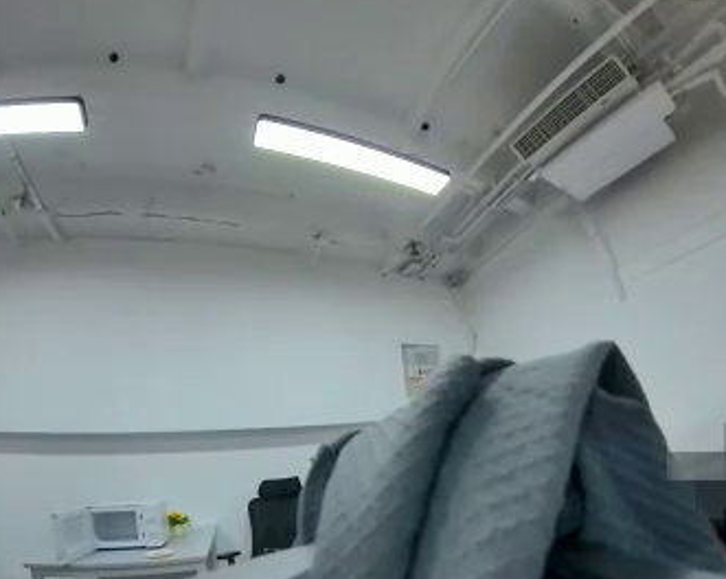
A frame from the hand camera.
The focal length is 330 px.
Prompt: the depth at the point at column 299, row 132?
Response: 1.79 m

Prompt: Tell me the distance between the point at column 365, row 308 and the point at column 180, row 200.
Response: 1.82 m

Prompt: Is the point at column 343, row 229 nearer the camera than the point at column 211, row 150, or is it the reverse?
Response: The point at column 211, row 150

